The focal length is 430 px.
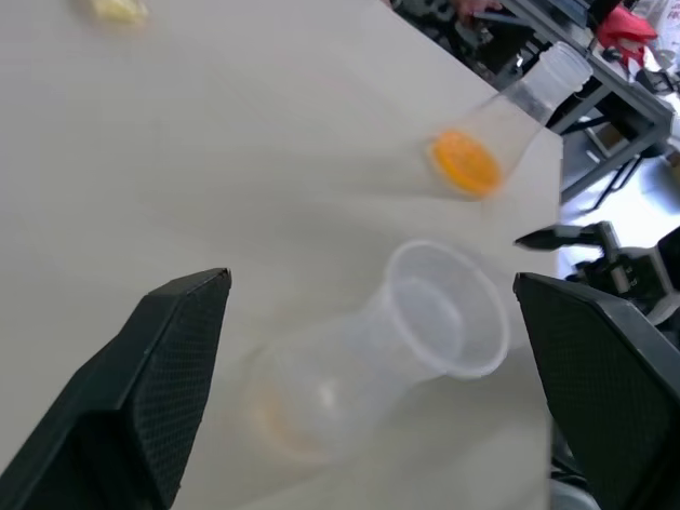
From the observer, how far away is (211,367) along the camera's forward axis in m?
0.090

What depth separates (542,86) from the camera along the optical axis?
0.420 meters

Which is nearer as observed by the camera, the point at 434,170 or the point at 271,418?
the point at 271,418

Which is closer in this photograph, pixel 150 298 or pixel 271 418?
pixel 150 298

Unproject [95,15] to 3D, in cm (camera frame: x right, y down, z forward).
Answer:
(-20.6, -20.3, 35.4)

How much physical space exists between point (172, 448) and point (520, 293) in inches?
3.23

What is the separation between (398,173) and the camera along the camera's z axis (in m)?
0.435

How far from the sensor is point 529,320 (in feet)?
0.319

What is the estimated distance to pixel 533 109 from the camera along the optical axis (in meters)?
0.433

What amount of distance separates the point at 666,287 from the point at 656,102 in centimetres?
114.8

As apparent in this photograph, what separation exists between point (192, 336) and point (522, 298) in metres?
0.075

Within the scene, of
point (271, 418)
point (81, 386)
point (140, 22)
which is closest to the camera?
point (81, 386)

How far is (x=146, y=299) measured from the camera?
75 millimetres

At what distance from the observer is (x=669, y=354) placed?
6.2 centimetres

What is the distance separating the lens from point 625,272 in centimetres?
33.8

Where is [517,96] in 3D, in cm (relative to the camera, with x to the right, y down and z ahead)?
(18.4, -16.5, 43.8)

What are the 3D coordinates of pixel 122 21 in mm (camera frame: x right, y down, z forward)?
(-189, -204, 364)

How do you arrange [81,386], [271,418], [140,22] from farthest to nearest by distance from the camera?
1. [140,22]
2. [271,418]
3. [81,386]

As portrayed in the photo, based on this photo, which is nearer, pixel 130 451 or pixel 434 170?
pixel 130 451

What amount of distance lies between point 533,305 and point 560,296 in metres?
0.012

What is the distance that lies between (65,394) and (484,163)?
46.6 centimetres

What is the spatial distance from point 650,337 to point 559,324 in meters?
0.019

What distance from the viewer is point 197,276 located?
92mm
